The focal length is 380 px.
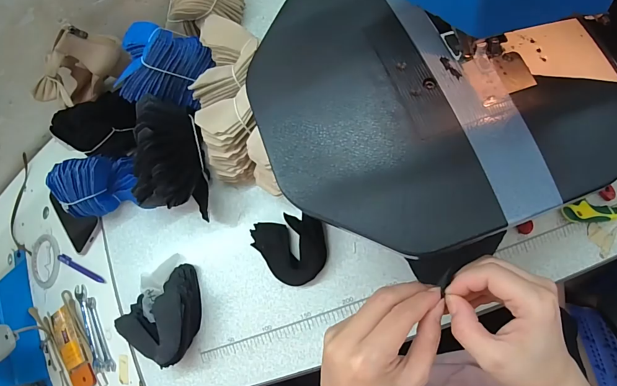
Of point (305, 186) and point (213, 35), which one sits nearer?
point (305, 186)

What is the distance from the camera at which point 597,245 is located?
323 mm

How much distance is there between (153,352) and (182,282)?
93 mm

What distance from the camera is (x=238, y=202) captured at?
453 mm

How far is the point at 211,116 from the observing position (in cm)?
38.3

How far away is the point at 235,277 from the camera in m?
0.435

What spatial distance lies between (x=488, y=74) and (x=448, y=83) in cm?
2.8

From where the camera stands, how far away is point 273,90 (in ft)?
0.854

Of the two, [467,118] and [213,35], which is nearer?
[467,118]

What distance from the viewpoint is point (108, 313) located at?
505mm

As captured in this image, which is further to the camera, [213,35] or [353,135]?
[213,35]

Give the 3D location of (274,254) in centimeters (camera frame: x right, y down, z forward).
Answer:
(-3.7, 6.7, 41.2)

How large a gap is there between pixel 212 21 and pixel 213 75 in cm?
7.6

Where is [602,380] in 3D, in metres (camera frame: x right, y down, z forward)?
(0.866, 0.501, 0.764)

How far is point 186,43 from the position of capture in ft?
1.487

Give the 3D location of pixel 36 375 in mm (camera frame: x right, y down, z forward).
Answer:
(-549, 316, 543)

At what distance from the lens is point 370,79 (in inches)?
9.55

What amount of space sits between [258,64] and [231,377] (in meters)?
0.349

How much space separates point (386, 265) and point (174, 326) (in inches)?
9.75

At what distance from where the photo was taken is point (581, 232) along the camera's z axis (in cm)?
33.2

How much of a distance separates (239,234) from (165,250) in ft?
0.372
